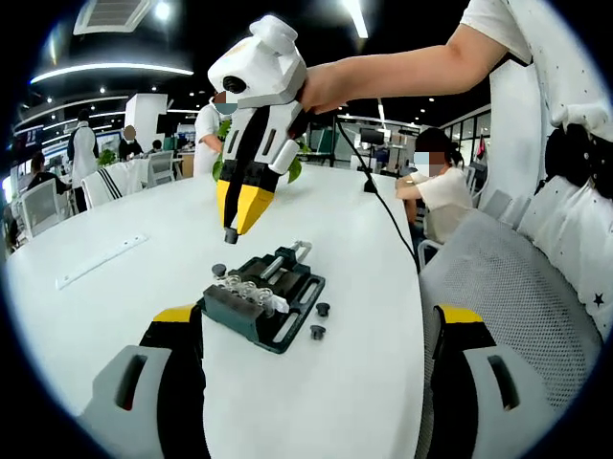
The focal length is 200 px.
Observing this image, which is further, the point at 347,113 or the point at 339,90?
the point at 347,113

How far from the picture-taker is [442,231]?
88.7cm

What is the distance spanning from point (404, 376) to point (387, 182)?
1.333 meters

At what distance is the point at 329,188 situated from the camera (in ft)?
3.201

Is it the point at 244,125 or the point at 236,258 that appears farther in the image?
the point at 236,258

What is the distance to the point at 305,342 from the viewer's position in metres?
0.210

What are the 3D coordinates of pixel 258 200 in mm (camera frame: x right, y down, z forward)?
(-51, -21, 177)

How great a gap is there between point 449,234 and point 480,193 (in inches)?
92.05

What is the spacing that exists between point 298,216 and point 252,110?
417 millimetres

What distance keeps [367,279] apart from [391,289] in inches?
1.81

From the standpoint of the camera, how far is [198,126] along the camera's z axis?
118.3 cm

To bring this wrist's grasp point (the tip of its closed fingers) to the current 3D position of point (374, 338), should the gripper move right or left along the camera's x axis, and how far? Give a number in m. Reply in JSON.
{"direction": "right", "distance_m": 0.070}

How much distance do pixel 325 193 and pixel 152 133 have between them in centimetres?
565.9

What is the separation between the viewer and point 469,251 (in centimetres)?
25.3

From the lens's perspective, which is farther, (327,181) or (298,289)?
(327,181)

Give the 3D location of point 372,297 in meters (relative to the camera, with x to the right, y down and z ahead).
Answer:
(0.088, 0.115, 0.293)

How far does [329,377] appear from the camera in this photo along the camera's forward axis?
16.7 cm

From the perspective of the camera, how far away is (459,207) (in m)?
0.817

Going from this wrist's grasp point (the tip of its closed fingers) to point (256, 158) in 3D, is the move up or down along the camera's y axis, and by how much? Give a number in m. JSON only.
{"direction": "up", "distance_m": 0.119}

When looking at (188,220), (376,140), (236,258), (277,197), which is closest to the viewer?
(236,258)

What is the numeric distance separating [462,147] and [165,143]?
253.49 inches

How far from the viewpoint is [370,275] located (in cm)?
34.8

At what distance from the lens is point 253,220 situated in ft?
0.610

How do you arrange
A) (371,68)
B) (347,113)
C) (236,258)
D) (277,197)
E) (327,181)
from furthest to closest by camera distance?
(347,113), (327,181), (277,197), (236,258), (371,68)

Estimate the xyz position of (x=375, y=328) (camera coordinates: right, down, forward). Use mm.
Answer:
(80, 138, 235)

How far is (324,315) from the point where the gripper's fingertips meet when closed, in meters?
0.148

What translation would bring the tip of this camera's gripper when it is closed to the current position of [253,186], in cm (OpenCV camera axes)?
(-5.8, -9.2, 5.8)
